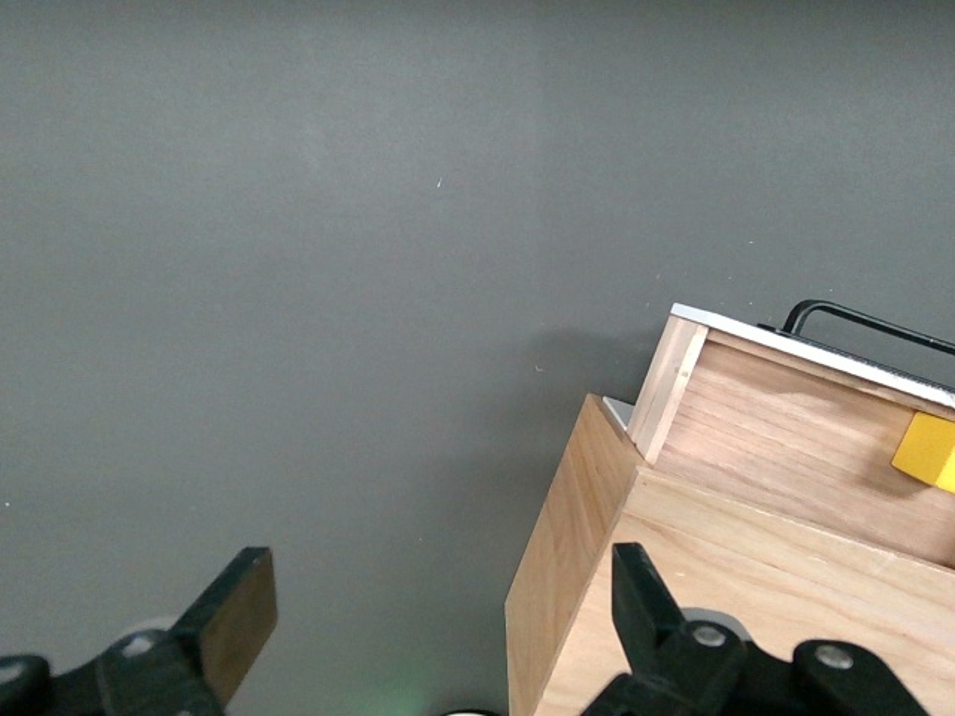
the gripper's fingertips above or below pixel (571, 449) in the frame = below
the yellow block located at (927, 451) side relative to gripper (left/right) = right
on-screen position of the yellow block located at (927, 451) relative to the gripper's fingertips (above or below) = above
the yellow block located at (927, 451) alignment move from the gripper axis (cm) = right 34.9 and down 2.8
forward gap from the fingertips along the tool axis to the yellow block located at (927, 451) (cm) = 27.1
